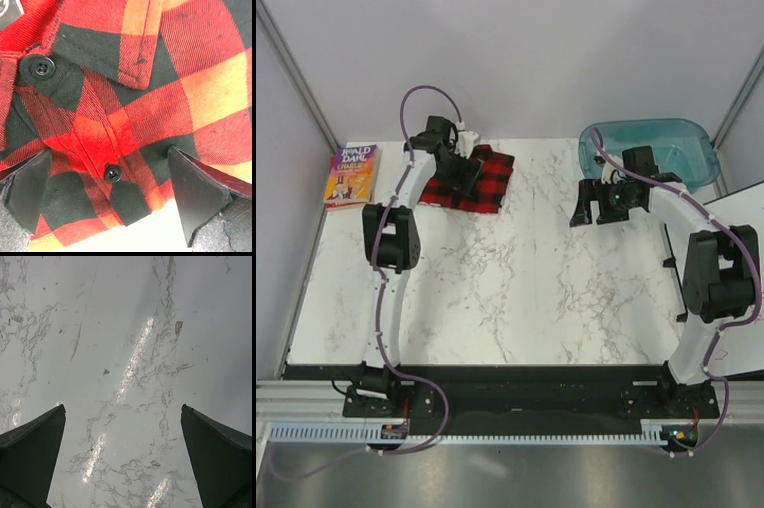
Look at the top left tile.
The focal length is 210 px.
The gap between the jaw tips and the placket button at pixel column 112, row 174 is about 1.6 centimeters.
